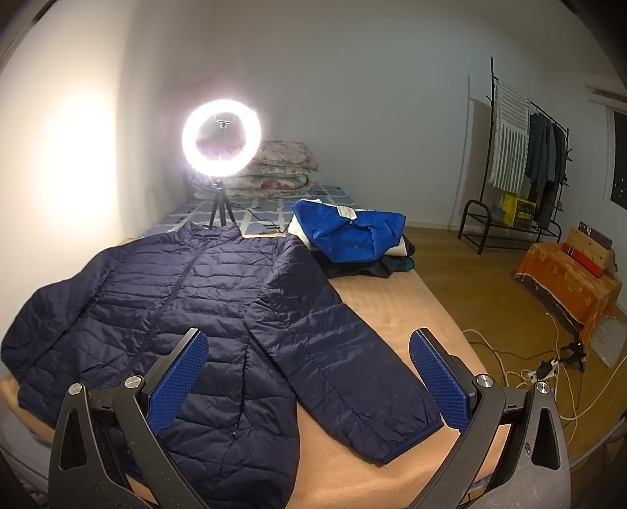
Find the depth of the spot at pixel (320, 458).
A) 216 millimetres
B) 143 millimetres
A
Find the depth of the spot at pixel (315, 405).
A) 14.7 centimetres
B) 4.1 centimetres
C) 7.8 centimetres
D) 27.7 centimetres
D
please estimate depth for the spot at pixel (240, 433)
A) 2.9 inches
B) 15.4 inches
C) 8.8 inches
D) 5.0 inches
C
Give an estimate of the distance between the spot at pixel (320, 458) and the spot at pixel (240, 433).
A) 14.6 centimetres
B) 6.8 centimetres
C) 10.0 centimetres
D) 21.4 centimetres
C
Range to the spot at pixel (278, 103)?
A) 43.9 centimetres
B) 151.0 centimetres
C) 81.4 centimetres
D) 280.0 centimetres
B
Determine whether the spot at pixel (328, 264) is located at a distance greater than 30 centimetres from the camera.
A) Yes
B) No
A
